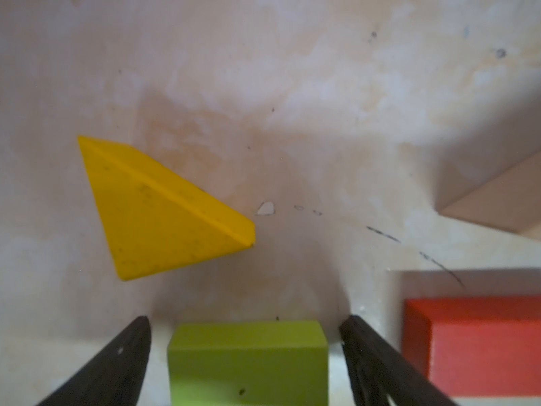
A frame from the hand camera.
Query: I need the offset from my fingertips to the tan wedge at (508, 196) along my own left/right, up/down and forward/back axes.
Result: Right 8.5 centimeters, then up 5.6 centimeters, then forward 0.4 centimeters.
Query: Before approaching the yellow wedge at (159, 210), how far must I move horizontally and vertically to be lined up?
Result: Left 2.5 centimeters, then up 5.6 centimeters.
Query: How far is the lime block at (248, 361) from the fingertips, broken down into sideways, up-down and forward-back?
Result: Right 0.1 centimeters, then down 0.0 centimeters, then back 1.2 centimeters.
Query: Distance between end-effector fingertips and the red block at (487, 341)?
Result: 8.6 centimeters.
